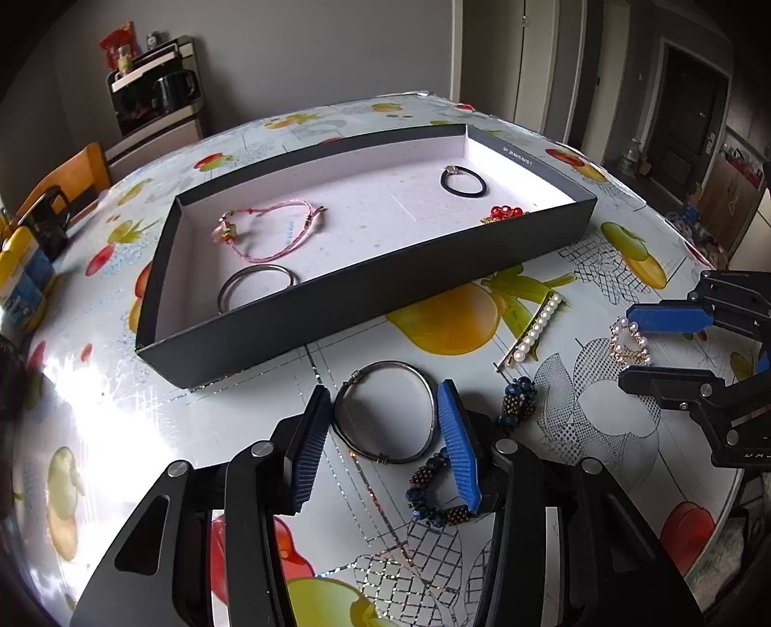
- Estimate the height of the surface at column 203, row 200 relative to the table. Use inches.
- Its height is 1.1 inches.
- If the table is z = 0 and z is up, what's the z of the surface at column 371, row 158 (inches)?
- It's 0.6 inches up.
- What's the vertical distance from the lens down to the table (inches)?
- It's 4.9 inches up.
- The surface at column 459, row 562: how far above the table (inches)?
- Its height is 0.0 inches.
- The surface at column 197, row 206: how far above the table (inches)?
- It's 0.9 inches up.
